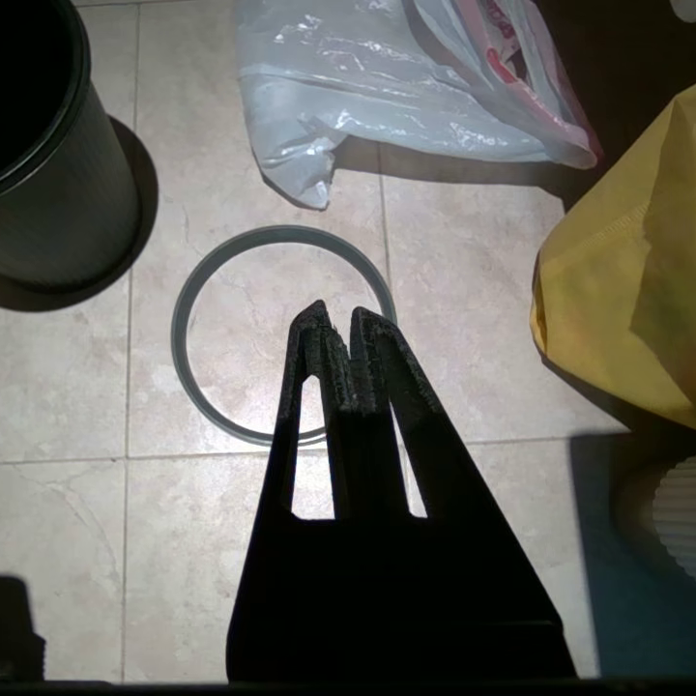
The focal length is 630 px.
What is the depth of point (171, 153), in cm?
77.1
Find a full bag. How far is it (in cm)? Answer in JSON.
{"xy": [374, 87], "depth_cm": 70.1}
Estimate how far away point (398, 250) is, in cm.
73.4
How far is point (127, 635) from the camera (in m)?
0.644
